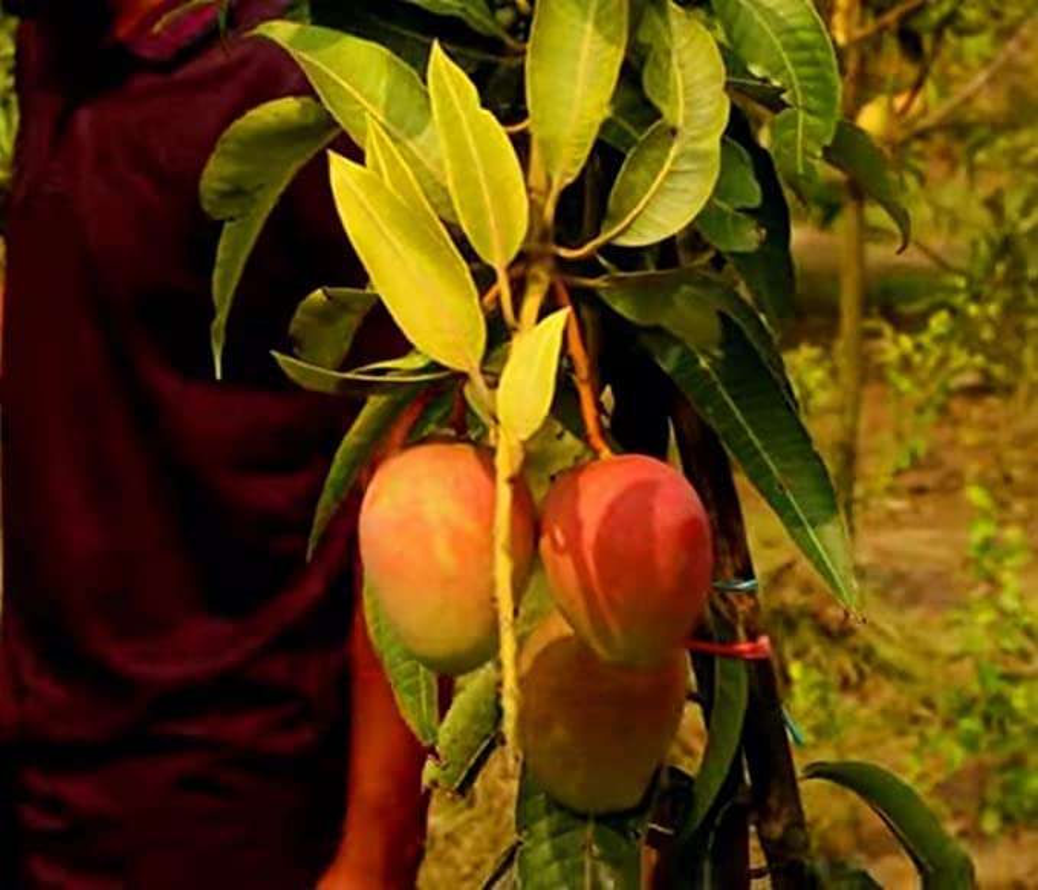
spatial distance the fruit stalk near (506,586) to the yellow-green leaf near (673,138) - 0.3 m
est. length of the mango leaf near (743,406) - 0.2 m
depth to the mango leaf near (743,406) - 2.2 m
